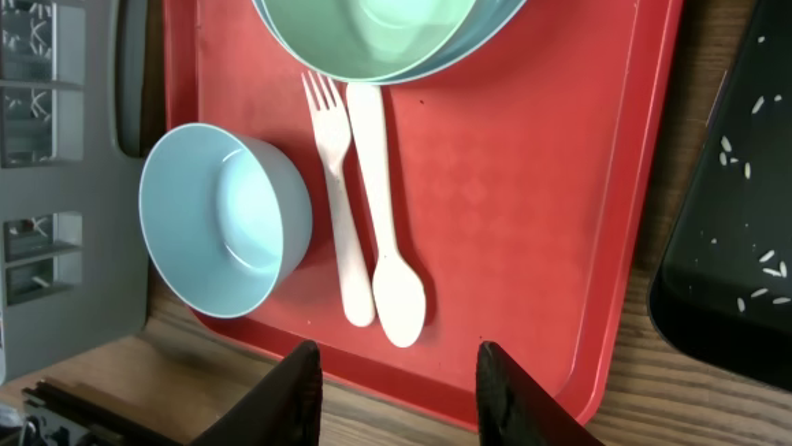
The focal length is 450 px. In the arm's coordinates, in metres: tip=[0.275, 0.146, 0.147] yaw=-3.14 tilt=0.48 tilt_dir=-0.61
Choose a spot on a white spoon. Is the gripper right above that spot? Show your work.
White spoon: at (397, 286)
Spot straight below the gripper: (513, 222)
Gap right in the picture ≈ -0.064 m
Gap up in the picture ≈ -0.043 m
Picture right, in the arm's axes = (cos(yaw), sin(yaw)) = (cos(-3.14), sin(-3.14)) = (-1.000, -0.002)
Picture up, in the arm's axes = (-sin(yaw), cos(yaw)) = (0.002, -1.000)
Move = gap right · picture right + gap up · picture up = -0.064 · (-1.000, -0.002) + (-0.043) · (0.002, -1.000) = (0.064, 0.043) m
Goal = tip + move = (0.275, 0.146) + (0.064, 0.043) = (0.339, 0.189) m
Length of the move = √(0.064² + 0.043²) = 0.077 m
Lined up (within 0.02 m)? 0.077 ≥ 0.02, so no
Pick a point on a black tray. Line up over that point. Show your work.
Black tray: at (744, 212)
Spot straight below the gripper: (513, 222)
Gap right in the picture ≈ 0.099 m
Gap up in the picture ≈ 0.014 m
Picture right, in the arm's axes = (cos(yaw), sin(yaw)) = (cos(-3.14), sin(-3.14)) = (-1.000, -0.002)
Picture up, in the arm's axes = (-sin(yaw), cos(yaw)) = (0.002, -1.000)
Move = gap right · picture right + gap up · picture up = 0.099 · (-1.000, -0.002) + 0.014 · (0.002, -1.000) = (-0.099, -0.014) m
Goal = tip + move = (0.275, 0.146) + (-0.099, -0.014) = (0.176, 0.132) m
Length of the move = √((-0.099)² + (-0.014)²) = 0.100 m
Already lined up (within 0.02 m)? 0.100 ≥ 0.02, so no
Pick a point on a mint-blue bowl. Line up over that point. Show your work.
Mint-blue bowl: at (225, 201)
Spot straight below the gripper: (513, 222)
Gap right in the picture ≈ -0.204 m
Gap up in the picture ≈ -0.005 m (measured in the arm's xy plane; from this camera angle, the point appears above the landing spot)
Picture right, in the arm's axes = (cos(yaw), sin(yaw)) = (cos(-3.14), sin(-3.14)) = (-1.000, -0.002)
Picture up, in the arm's axes = (-sin(yaw), cos(yaw)) = (0.002, -1.000)
Move = gap right · picture right + gap up · picture up = -0.204 · (-1.000, -0.002) + (-0.005) · (0.002, -1.000) = (0.204, 0.005) m
Goal = tip + move = (0.275, 0.146) + (0.204, 0.005) = (0.479, 0.151) m
Length of the move = √(0.204² + 0.005²) = 0.204 m
Already lined up (within 0.02 m)? 0.204 ≥ 0.02, so no
